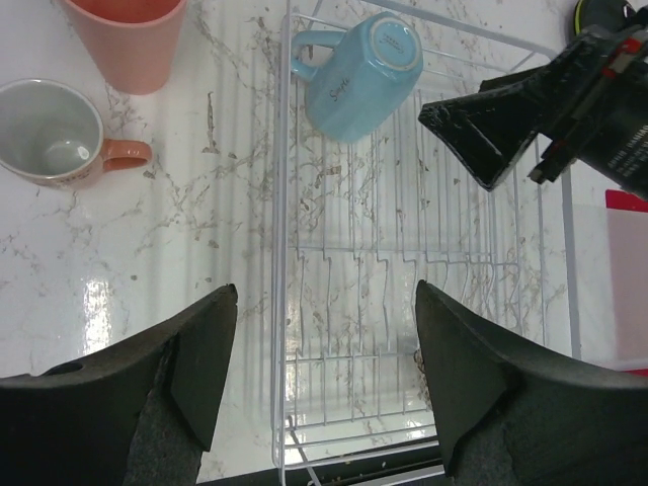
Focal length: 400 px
Kindly provide the distance between the pink handle at column 124, row 155 and the salmon pink cup at column 132, row 41. Measure in cm. Digits only.
=> 7.9
What distance is the pink handle at column 124, row 155 from the camera at? Measure in cm. Digits only.
=> 29.3
Depth of the point at column 415, row 144 from the viewer? Measure in cm. Digits only.
=> 47.6
Which lies at a shorter distance from the camera: the point at column 187, row 22 or the salmon pink cup at column 132, row 41?
=> salmon pink cup at column 132, row 41
What's the depth of the point at column 301, row 201 in this frame? Measure in cm. Digits only.
=> 41.4
Estimate how far from the lens the point at column 550, row 296 is. Measure in cm. Digits only.
=> 53.8
How far does the point at column 475, row 138 lie from the point of view of this shot? Measure in cm. Digits only.
=> 26.3
depth from camera for the point at column 96, row 80
Measure in cm. Digits only.
=> 35.1
